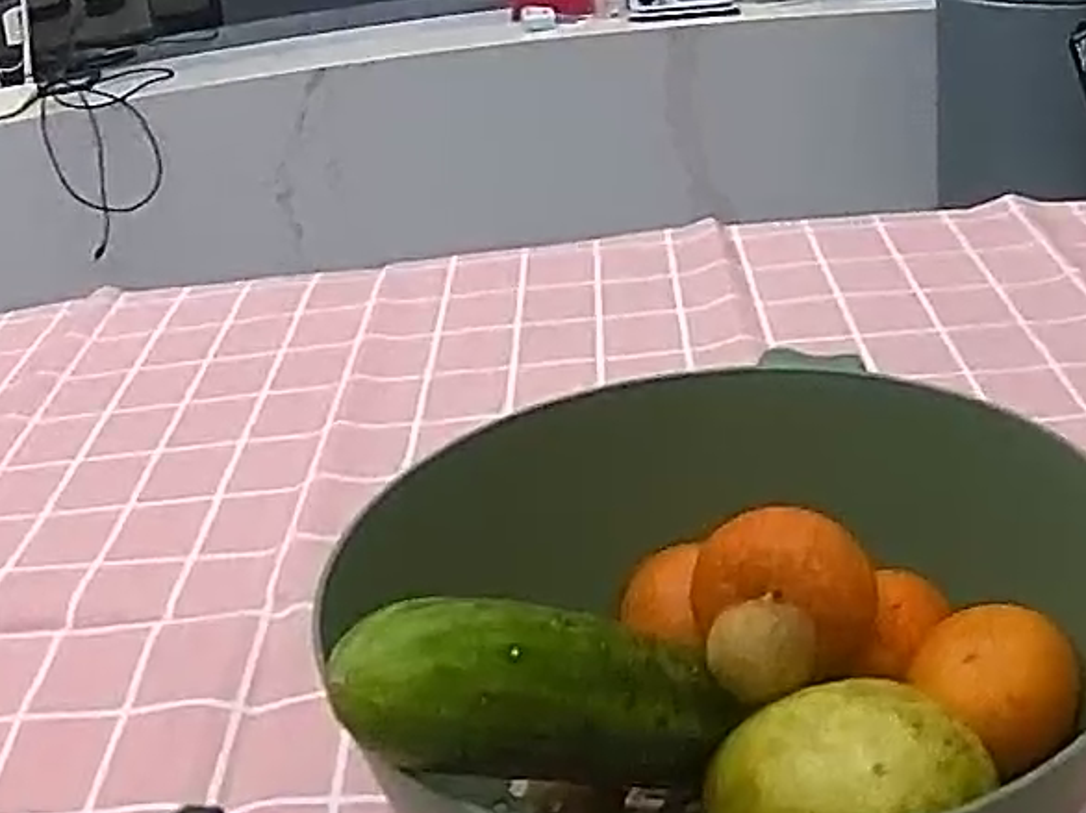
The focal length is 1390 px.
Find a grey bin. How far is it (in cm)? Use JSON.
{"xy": [1025, 73], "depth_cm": 160.1}
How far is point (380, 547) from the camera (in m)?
0.347
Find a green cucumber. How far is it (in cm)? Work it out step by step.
Pixel: (525, 684)
Endpoints: (524, 780), (536, 602)
Size in pixels = √((536 − 524)² + (780 − 602)²) = 178 px
Physical size ≈ 3.5 cm
Distance from the camera = focal length × physical size ÷ size in pixels = 1390 × 3.5 ÷ 178 = 27.3 cm
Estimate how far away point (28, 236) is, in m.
1.802
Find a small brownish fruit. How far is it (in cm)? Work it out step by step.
Pixel: (760, 650)
Endpoints: (712, 674), (813, 623)
Size in pixels = √((813 − 712)² + (674 − 623)²) = 113 px
Physical size ≈ 2.6 cm
Distance from the camera = focal length × physical size ÷ size in pixels = 1390 × 2.6 ÷ 113 = 32.0 cm
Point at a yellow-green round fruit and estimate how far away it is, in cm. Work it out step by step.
Pixel: (849, 767)
Endpoints: (706, 789), (976, 735)
Size in pixels = √((976 − 706)² + (789 − 735)²) = 275 px
Physical size ≈ 6.0 cm
Distance from the camera = focal length × physical size ÷ size in pixels = 1390 × 6.0 ÷ 275 = 30.3 cm
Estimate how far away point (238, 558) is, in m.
0.484
